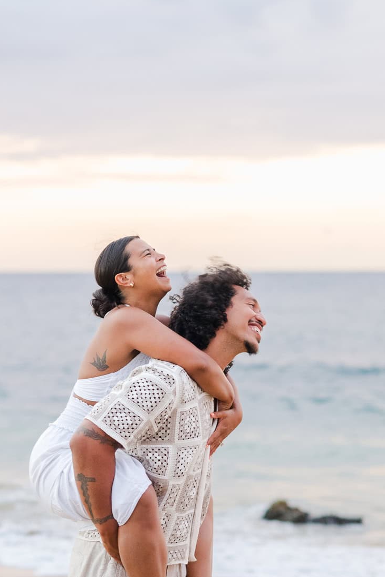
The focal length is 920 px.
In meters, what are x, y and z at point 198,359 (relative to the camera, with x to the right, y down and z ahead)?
(0.02, 0.24, 3.03)

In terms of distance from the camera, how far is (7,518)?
11.0 metres

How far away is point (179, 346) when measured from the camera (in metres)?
3.04

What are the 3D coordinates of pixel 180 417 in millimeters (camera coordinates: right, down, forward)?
(-41, 427, 2989)

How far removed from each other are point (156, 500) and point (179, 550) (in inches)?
10.6

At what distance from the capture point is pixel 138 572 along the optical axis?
284cm

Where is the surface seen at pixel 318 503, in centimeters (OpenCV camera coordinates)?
(173, 297, 1247)

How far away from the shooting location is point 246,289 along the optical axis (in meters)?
3.27

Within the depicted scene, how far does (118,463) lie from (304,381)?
24.8 metres

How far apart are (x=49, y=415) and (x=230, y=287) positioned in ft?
60.9

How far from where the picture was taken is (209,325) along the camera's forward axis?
3.17 metres

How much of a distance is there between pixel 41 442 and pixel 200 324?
2.28 feet

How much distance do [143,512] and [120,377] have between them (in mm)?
524

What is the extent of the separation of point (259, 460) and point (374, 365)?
16.4m

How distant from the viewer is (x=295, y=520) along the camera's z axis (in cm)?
1104

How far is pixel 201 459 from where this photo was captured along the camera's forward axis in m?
3.11

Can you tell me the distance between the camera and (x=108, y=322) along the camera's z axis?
3188 mm

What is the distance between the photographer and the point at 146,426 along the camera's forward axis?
291 cm

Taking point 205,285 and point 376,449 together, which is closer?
point 205,285

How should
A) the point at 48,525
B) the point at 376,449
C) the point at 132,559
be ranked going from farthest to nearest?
the point at 376,449 > the point at 48,525 > the point at 132,559

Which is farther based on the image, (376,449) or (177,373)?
(376,449)

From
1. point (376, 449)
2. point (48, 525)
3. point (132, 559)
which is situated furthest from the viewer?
point (376, 449)

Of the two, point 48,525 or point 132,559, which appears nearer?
point 132,559
